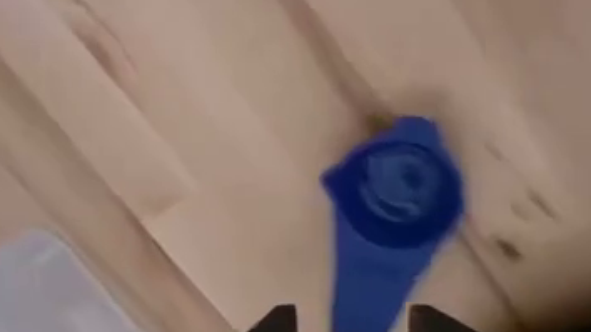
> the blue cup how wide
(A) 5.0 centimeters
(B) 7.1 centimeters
(A)
